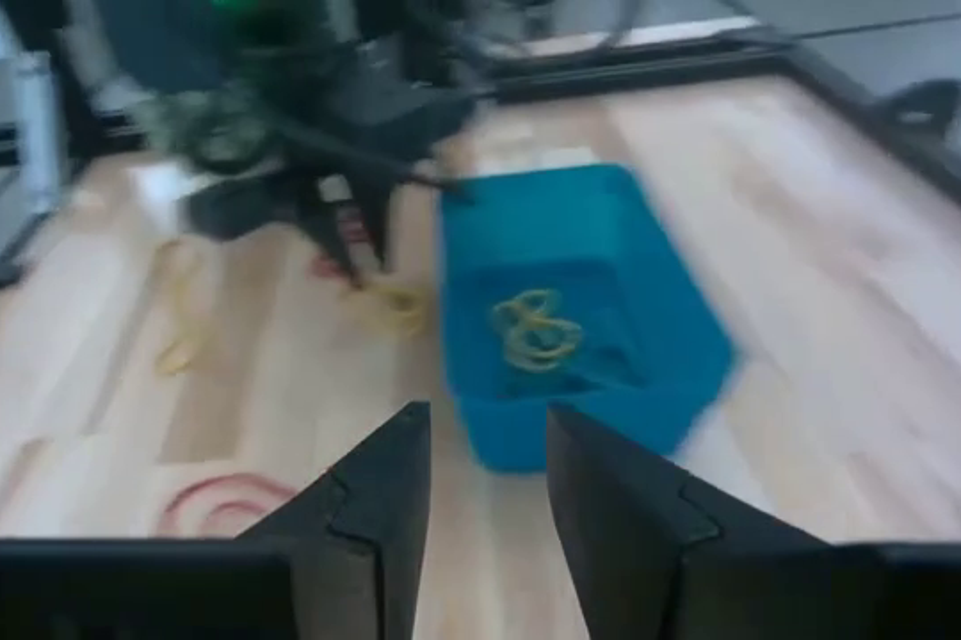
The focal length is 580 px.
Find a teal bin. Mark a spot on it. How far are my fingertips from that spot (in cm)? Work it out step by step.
Where the fingertips would meet: pixel (492, 423), depth ≈ 10.9 cm
Teal bin: pixel (552, 230), depth ≈ 39.6 cm
Forward = object depth − fingertip depth = 39.6 − 10.9 = 28.7 cm
Right of the fingertips ≈ 6.9 cm
Down from the fingertips ≈ -8.3 cm
Straight-line distance = √(forward² + right² + down²) = √(28.7² + 6.9² + (-8.3)²) = 30.7 cm
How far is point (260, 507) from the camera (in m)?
0.29
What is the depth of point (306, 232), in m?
0.35
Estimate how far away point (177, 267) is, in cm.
45.0
